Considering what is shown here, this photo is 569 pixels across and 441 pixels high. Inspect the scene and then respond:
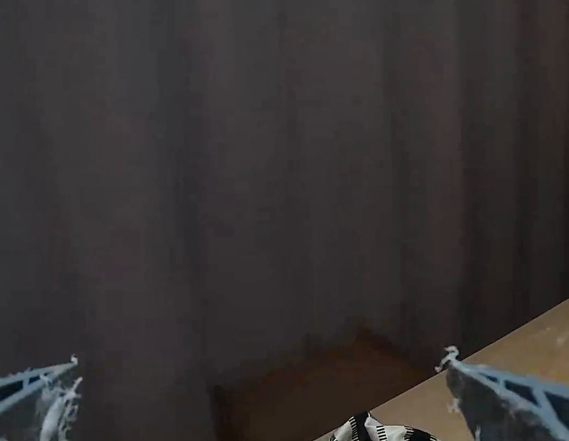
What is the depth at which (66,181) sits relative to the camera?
31.11 inches

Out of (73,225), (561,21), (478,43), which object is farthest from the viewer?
(561,21)

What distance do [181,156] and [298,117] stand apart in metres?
0.242

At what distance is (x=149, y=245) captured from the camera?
86.1 centimetres

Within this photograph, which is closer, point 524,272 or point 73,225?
point 73,225

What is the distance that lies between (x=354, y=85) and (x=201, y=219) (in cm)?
39.6

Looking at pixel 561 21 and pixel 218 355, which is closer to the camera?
pixel 218 355

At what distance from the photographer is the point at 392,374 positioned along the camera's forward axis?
1084mm

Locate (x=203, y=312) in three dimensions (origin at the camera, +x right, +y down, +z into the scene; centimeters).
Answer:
(-15.2, 17.4, 98.7)

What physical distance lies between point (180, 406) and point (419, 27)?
869 millimetres

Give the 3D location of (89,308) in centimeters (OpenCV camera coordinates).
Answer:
(-32.0, 14.4, 84.6)

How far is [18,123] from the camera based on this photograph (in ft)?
2.440

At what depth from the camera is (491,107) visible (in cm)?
117.7

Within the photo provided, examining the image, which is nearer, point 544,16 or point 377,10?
point 377,10

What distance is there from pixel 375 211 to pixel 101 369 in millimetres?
626

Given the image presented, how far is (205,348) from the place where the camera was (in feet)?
3.282

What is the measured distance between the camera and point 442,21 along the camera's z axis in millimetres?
1041

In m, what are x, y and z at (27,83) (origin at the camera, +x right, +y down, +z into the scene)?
(-0.374, -0.202, 0.741)

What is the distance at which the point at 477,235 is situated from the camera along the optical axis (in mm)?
1256

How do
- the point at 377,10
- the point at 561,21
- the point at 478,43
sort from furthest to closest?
the point at 561,21 > the point at 478,43 > the point at 377,10

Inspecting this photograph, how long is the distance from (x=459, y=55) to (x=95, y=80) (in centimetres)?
74.6

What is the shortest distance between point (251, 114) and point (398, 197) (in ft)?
1.302

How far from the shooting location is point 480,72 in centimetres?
114.3
